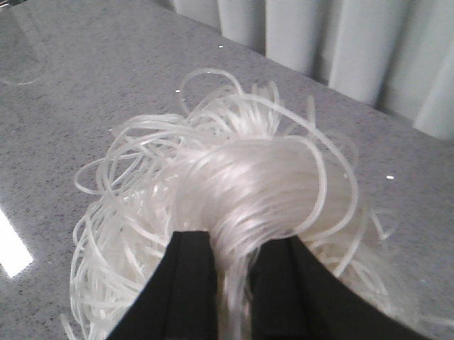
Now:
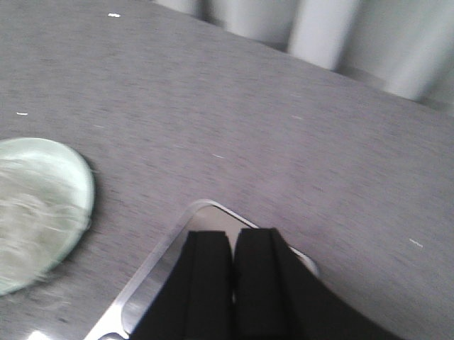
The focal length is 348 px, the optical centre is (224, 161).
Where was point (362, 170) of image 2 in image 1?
out of view
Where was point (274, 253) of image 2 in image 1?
on the gripper
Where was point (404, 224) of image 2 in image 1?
out of view
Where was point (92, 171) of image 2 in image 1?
hidden
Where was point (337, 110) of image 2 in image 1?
out of view
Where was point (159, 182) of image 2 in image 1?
hidden
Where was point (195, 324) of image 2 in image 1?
on the gripper
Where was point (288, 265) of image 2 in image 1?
on the gripper
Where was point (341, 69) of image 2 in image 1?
out of view
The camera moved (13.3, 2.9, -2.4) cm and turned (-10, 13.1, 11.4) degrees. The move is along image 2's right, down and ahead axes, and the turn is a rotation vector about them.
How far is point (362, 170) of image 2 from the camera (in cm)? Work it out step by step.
In image 1: out of view, so can't triangulate
Depth ≈ 42.5 cm
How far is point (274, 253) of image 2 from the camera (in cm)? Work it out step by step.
In image 1: it moves with the camera, so can't triangulate
Depth ≈ 9.6 cm
